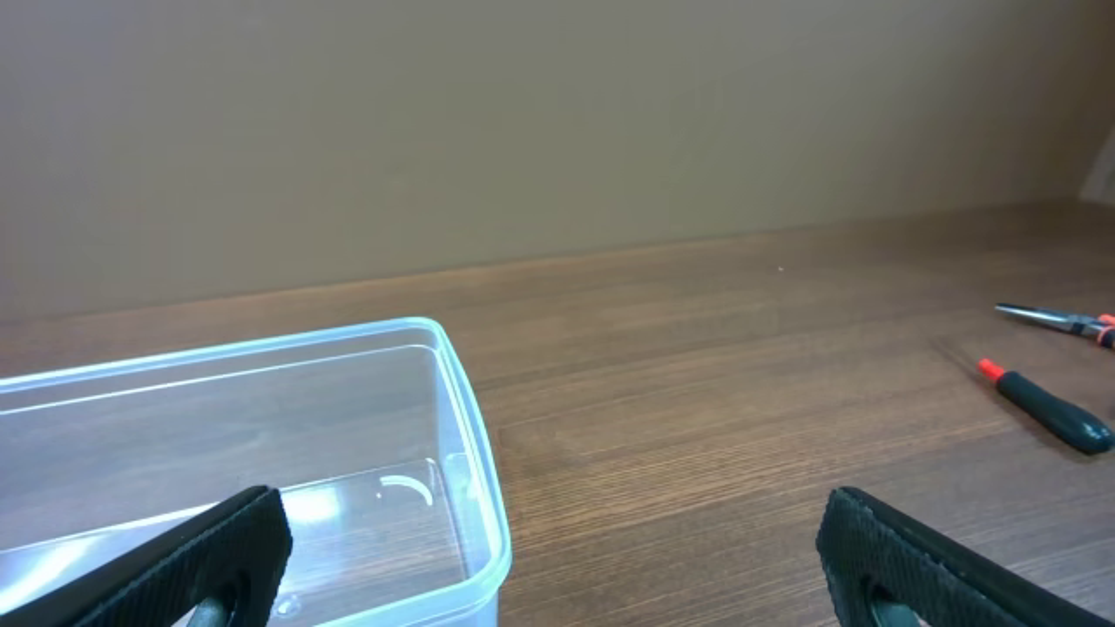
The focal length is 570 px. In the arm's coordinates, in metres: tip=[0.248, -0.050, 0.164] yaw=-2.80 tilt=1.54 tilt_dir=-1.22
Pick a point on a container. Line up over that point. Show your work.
Container: at (326, 415)
Spot straight below the gripper: below the picture
Error right in the picture ≈ -0.133 m
Error up in the picture ≈ 0.190 m
Picture right, in the arm's axes = (cos(yaw), sin(yaw)) = (cos(-2.80), sin(-2.80)) = (-0.942, -0.335)
Picture up, in the arm's axes = (-sin(yaw), cos(yaw)) = (0.335, -0.942)
Move = error right × picture right + error up × picture up = -0.133 × (-0.942, -0.335) + 0.190 × (0.335, -0.942) = (0.189, -0.134) m
Target = tip + move = (0.248, -0.050) + (0.189, -0.134) = (0.437, -0.184) m
Distance to move = √(0.189² + (-0.134)²) = 0.232 m
Already lined up (within 0.02 m)? 0.232 ≥ 0.02, so no
